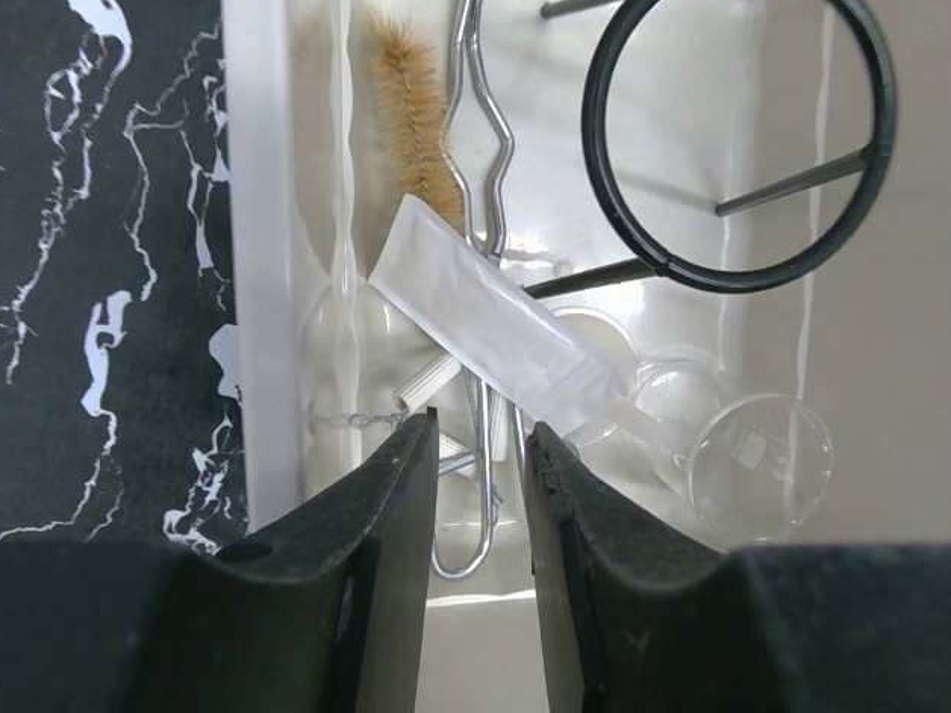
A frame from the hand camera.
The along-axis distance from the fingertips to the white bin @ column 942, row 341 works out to 52 mm.
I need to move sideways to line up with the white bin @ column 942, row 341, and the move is 145 mm to the right.
